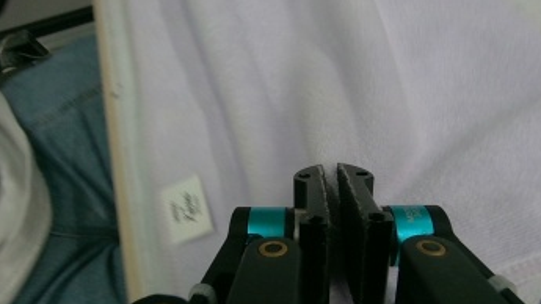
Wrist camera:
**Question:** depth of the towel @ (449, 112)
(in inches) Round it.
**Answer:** 7in

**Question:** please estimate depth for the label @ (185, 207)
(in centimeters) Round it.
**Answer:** 16cm

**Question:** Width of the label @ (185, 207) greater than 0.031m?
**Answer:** no

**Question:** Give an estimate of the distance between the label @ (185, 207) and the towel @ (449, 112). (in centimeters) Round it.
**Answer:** 14cm

